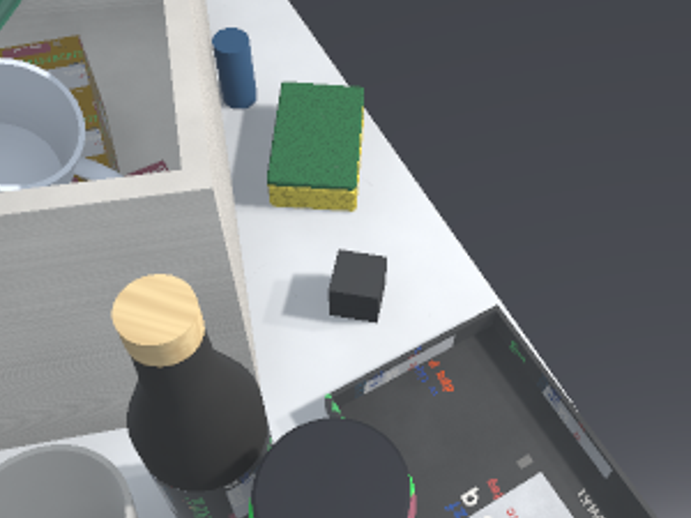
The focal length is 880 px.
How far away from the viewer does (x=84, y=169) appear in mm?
489

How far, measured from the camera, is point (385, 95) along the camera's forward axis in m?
1.67

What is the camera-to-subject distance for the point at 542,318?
139.7 centimetres

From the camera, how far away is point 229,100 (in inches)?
27.04

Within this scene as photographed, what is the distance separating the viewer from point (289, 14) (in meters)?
0.75

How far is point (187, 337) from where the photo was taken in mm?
329

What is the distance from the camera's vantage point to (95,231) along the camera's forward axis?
38.6 cm
